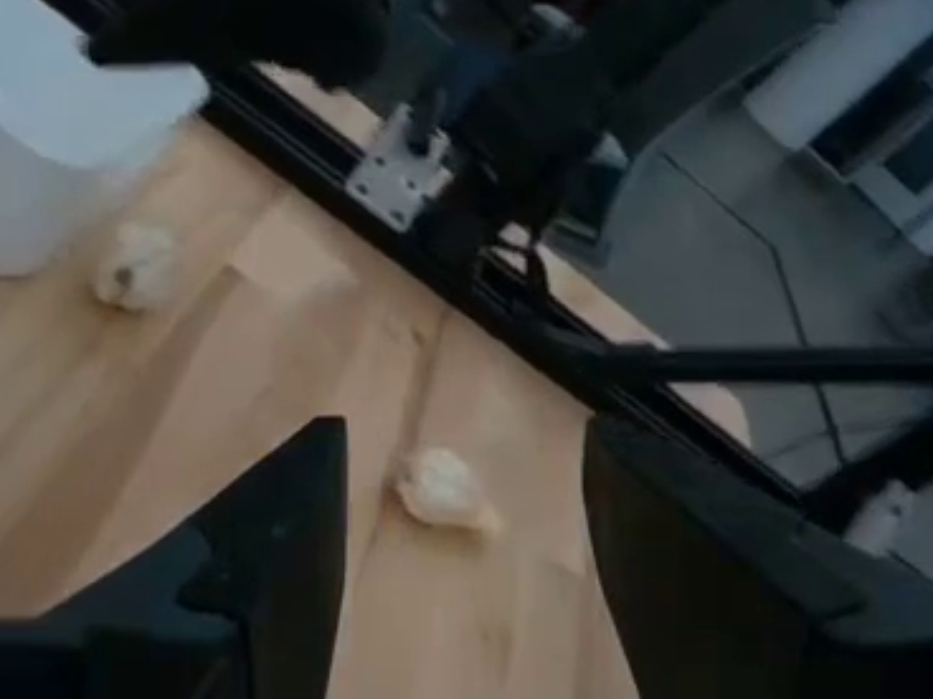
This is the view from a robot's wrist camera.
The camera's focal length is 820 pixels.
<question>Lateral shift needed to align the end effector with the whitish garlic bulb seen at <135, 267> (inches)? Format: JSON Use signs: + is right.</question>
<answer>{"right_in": -5.3}</answer>
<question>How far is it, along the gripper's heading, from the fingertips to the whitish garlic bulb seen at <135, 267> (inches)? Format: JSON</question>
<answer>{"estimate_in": 10.8}</answer>
